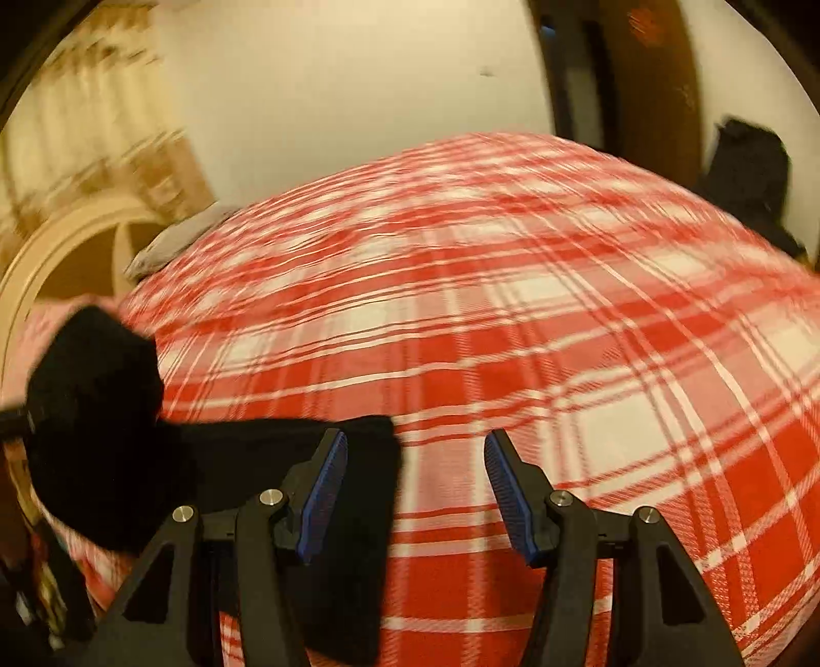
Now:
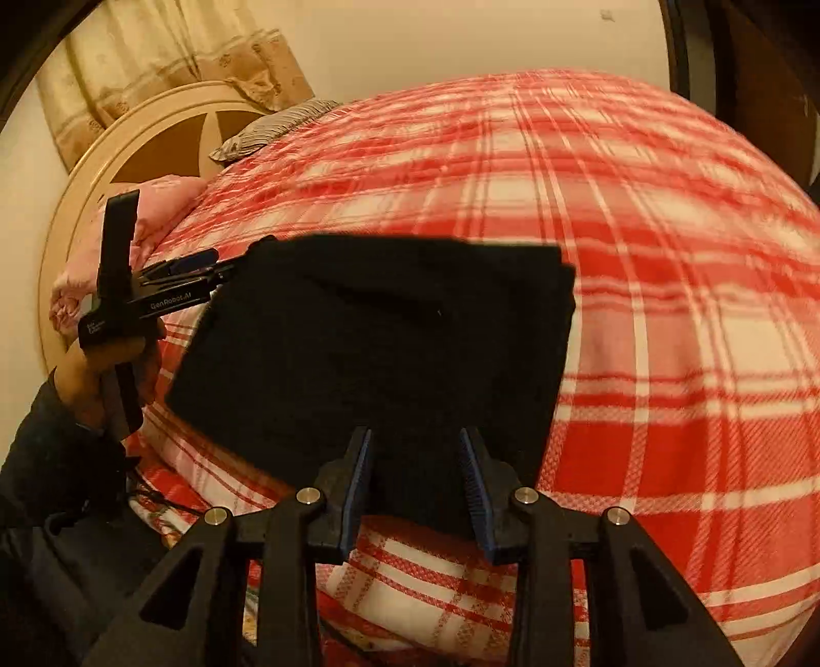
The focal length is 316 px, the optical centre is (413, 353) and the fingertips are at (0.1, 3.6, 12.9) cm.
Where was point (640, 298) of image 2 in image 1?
[478, 421]
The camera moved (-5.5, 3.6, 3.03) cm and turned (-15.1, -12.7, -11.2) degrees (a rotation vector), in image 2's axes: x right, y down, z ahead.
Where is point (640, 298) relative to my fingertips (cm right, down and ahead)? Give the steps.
Same point in image 1: (478, 421)
Lens distortion: too large to triangulate
Depth ≈ 14.6 cm
Right of the camera ≈ 13.1 cm
Down from the camera ≈ -3.2 cm
Offset = (right, down, depth) - fingertips = (13.1, -3.2, 14.6) - (0.1, 3.6, 12.9) = (13.0, -6.8, 1.7) cm
Would the fingertips close on that exact spot? no
